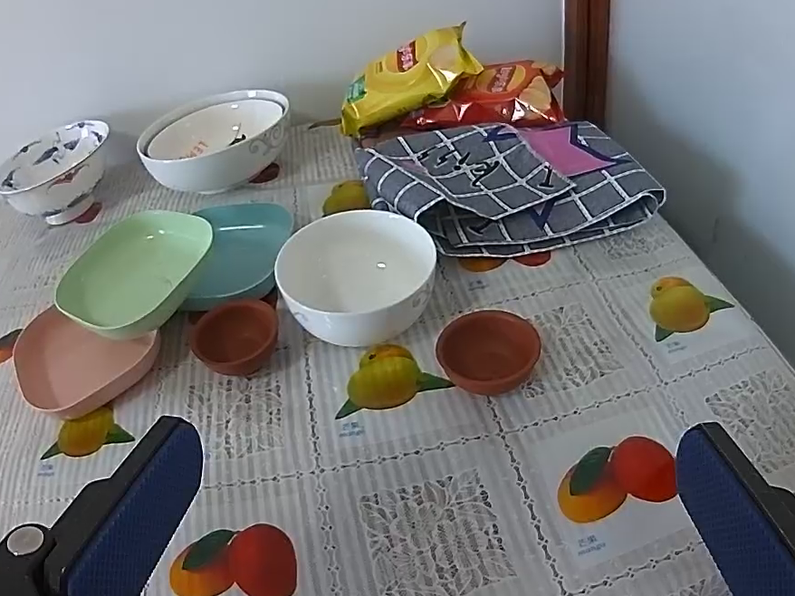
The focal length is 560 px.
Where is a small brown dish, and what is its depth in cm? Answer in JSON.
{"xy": [486, 351], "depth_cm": 39.3}
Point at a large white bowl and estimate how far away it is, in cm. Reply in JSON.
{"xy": [39, 192], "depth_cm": 52.7}
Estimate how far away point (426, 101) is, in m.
0.640
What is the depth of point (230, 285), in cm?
47.9
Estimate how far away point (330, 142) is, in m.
0.695
